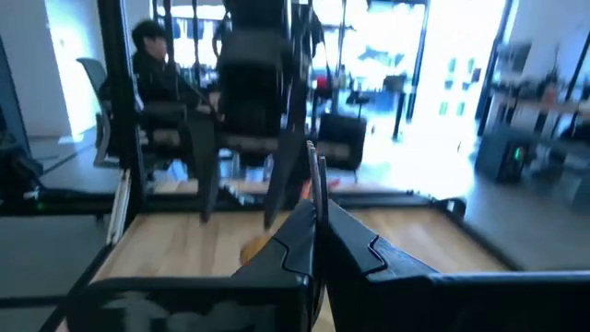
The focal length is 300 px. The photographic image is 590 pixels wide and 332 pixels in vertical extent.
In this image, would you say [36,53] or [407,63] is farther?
[407,63]

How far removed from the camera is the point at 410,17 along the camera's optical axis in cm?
403.6

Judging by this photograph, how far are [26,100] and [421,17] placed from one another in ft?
16.047

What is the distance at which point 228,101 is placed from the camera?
247 millimetres

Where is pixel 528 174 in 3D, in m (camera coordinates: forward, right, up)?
(3.304, 2.616, -0.122)

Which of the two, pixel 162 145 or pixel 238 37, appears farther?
pixel 162 145

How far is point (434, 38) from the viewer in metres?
4.084

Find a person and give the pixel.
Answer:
[161, 65]

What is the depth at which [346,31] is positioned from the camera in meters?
4.137

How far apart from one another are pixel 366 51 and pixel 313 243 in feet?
14.834

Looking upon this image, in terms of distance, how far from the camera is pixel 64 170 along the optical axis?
284.0 cm

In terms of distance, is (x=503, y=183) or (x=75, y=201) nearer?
(x=75, y=201)

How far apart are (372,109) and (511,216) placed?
2417mm

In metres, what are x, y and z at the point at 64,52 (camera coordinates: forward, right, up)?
(3.279, -2.532, 1.232)

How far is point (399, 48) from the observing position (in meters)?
4.161

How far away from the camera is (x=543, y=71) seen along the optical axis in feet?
11.655

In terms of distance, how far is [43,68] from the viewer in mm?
3216

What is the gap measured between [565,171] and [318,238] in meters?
4.045
